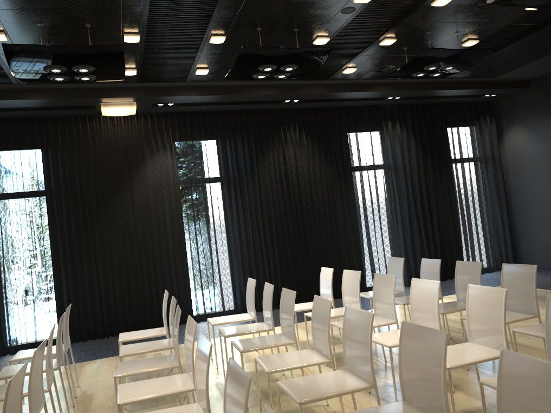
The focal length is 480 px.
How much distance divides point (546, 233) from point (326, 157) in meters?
4.52

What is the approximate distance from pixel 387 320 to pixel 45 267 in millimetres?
5162

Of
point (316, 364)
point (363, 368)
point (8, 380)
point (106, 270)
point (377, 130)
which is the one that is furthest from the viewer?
point (377, 130)

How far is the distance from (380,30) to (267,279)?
14.1 ft

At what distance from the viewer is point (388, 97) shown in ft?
28.6

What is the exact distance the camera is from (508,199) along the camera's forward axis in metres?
10.00

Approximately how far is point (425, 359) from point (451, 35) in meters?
5.23

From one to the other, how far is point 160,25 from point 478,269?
13.5 ft

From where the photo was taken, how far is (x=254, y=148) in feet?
26.9

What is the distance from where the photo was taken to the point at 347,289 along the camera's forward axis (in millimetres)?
5239

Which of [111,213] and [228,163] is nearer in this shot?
[111,213]

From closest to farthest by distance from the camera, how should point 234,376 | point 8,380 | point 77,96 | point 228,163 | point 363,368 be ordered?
point 234,376 → point 363,368 → point 8,380 → point 77,96 → point 228,163

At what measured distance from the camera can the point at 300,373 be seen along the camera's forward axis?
463 centimetres

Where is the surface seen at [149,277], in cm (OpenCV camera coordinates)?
(-200, 113, 763)

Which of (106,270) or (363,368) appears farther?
(106,270)

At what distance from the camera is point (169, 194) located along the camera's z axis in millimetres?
7759

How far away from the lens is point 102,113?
734cm

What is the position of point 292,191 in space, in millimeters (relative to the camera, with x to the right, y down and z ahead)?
(293, -264, 8374)

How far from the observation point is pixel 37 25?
15.5 feet

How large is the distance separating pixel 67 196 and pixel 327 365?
4.83 metres

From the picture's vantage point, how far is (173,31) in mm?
5266

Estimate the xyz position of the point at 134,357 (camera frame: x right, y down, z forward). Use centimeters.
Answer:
(-176, 189, 601)
